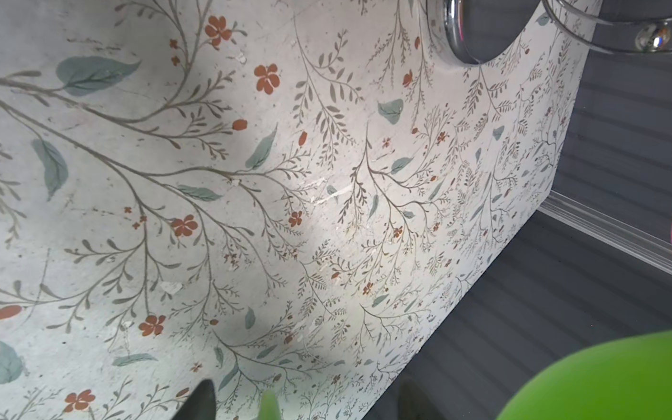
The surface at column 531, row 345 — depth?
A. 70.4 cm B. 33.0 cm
A
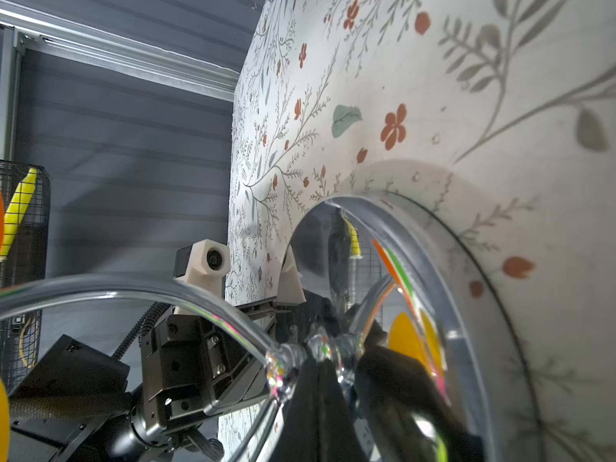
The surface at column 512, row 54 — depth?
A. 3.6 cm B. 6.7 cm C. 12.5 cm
B
